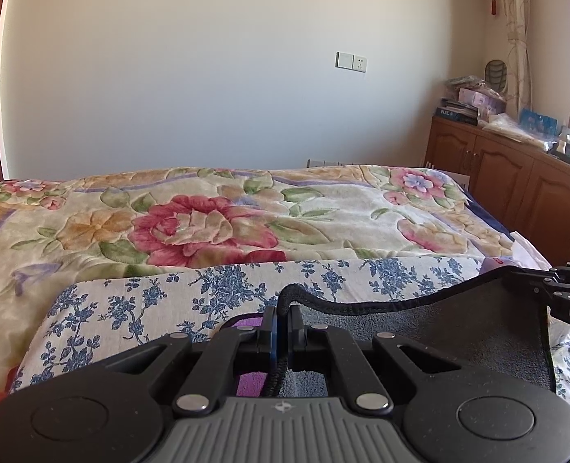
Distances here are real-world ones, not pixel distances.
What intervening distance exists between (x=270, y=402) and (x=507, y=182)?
4.870ft

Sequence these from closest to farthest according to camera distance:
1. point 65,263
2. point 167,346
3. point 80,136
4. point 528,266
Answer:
point 167,346, point 528,266, point 65,263, point 80,136

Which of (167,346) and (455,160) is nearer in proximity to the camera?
(167,346)

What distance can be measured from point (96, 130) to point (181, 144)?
457 millimetres

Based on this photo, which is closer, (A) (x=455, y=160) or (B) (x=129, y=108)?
(B) (x=129, y=108)

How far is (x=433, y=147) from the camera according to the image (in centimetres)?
160.9

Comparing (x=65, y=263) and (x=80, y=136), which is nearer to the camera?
(x=65, y=263)

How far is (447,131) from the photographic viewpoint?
57.83 inches

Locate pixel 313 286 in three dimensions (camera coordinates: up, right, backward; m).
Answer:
(-0.068, 0.035, -0.372)

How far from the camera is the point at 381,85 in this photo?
1444mm

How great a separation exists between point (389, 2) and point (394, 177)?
117.8 centimetres

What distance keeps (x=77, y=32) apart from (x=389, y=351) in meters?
1.677

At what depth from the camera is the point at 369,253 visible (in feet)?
1.527

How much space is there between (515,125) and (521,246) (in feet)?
4.018

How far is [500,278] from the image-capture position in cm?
21.7

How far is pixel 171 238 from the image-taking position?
482 millimetres

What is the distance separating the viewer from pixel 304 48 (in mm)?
1288

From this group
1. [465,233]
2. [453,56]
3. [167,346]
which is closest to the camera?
[167,346]

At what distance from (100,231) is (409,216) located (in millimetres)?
637

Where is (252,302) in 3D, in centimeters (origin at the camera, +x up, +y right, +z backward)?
(-8.0, -3.7, -33.5)

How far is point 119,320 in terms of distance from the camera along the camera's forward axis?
27.9cm

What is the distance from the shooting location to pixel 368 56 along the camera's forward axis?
135.7 cm

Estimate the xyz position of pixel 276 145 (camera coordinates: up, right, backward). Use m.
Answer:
(0.432, -0.041, -1.492)
